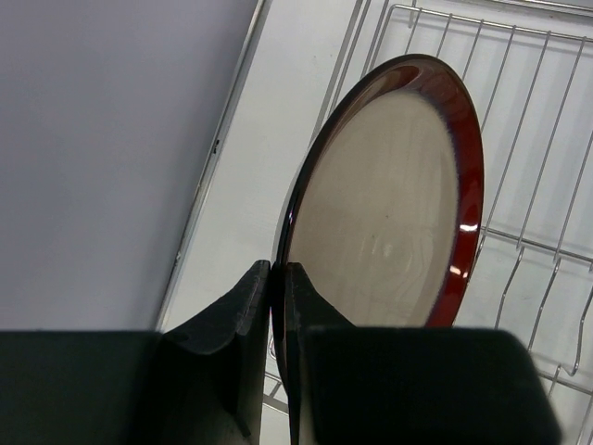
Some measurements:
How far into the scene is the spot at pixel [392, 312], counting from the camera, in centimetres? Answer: 22.3 centimetres.
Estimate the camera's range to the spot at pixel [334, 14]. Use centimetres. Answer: 40.2 centimetres.
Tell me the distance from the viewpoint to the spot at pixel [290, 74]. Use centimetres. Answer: 40.9 centimetres.
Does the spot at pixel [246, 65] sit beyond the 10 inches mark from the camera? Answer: Yep.
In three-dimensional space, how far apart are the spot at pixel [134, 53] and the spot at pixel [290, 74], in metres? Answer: 0.175 metres.
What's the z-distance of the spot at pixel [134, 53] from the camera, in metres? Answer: 0.292 metres.
